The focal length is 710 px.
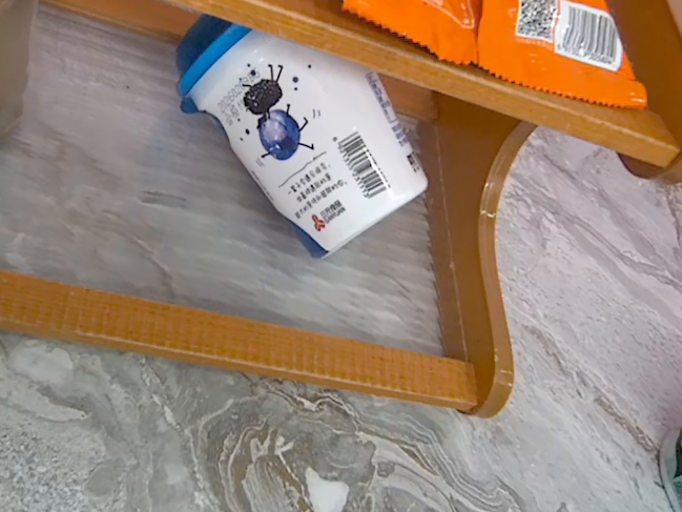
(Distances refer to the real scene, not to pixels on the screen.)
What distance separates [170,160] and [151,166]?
0.011 m

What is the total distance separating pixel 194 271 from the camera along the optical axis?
32.8 centimetres

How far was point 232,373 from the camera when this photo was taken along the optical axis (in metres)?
0.316

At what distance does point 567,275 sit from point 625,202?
103 millimetres

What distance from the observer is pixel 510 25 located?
238mm

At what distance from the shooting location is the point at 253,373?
32.1 cm

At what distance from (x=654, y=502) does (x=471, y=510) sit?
12.1 centimetres

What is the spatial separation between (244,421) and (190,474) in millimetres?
32

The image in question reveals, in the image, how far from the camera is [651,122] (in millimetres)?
265

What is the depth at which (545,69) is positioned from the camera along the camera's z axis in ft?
0.805

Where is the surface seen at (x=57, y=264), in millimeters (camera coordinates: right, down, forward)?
(-123, 3, 296)

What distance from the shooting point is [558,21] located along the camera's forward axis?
0.248 m

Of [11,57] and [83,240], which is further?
[83,240]

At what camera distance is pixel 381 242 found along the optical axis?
39.1 cm

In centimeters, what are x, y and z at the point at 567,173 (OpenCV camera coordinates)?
(15.7, -5.6, 50.8)

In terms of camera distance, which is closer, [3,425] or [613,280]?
[3,425]

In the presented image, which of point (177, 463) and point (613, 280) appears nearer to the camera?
point (177, 463)
